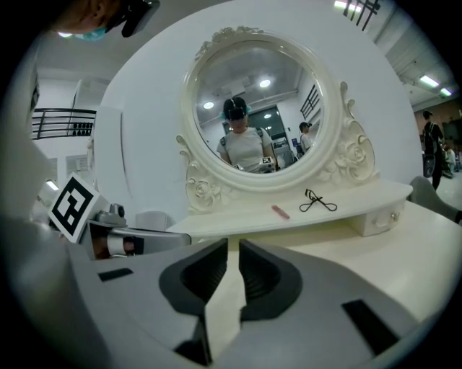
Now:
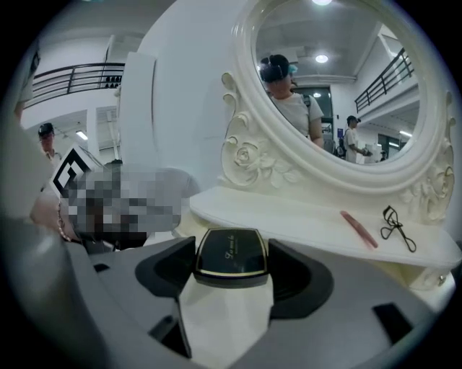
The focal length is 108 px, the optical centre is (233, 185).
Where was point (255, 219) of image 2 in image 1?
[212, 227]
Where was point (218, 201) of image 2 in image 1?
[189, 224]
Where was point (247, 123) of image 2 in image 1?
[198, 168]
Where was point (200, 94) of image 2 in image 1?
[163, 148]
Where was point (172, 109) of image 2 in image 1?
[142, 160]
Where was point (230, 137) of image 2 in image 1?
[190, 179]
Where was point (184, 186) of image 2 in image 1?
[164, 223]
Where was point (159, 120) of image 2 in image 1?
[131, 169]
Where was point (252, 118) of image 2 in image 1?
[199, 164]
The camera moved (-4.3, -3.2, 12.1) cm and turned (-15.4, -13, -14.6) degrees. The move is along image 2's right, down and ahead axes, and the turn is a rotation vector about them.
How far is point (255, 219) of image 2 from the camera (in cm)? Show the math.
Same point in image 1: (212, 227)
Lens distortion: small
Without the rotation = (212, 227) rotated by (15.4, 13, 14.6) degrees = (232, 193)
Shift in y = 193 - 219 = -26 px
Pixels from centre = 193 - 185 = 8 px
Depth = (focal length * move down - pixels from centre * move ahead) / shift = (108 * (-3.2) - 8 * 12.1) / (-26) = (-345.6 - 96.8) / (-26) = -442.4 / (-26) = 17.0 cm
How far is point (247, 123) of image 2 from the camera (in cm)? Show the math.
Same point in image 1: (198, 168)
Lens distortion: too large to triangulate
Depth ~ 22.8 cm
